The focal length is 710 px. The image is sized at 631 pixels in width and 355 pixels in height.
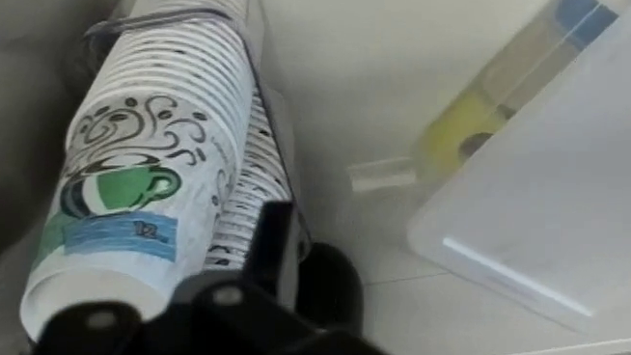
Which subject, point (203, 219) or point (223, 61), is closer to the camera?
point (203, 219)

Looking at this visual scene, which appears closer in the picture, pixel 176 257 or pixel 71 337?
pixel 71 337

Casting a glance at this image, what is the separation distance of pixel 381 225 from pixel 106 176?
390mm

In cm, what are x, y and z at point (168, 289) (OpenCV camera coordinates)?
(-5.7, 4.4, 28.1)

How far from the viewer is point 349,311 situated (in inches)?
25.02

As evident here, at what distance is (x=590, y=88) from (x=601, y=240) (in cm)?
14.2

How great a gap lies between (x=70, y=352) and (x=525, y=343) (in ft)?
2.196

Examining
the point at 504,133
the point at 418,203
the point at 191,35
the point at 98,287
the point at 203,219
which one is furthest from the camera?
the point at 418,203

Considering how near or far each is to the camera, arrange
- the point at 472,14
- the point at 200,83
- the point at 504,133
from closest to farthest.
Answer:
the point at 200,83 → the point at 504,133 → the point at 472,14

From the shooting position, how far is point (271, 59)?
1.778ft

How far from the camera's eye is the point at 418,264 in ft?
2.306

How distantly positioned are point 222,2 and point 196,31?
0.047 metres

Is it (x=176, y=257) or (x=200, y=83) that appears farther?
(x=200, y=83)

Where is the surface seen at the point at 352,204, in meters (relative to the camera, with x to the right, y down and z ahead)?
(0.034, 0.025, 0.646)

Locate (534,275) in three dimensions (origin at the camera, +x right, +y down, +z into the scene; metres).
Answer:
(0.166, 0.074, 0.532)

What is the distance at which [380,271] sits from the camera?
0.709m

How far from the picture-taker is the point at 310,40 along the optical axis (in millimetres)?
530

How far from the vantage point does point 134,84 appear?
1.168ft

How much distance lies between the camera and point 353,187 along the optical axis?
2.070ft

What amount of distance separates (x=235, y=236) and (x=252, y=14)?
0.498 feet

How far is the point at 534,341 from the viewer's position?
0.708 meters

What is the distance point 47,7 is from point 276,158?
6.73 inches

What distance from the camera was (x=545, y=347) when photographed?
27.65 inches
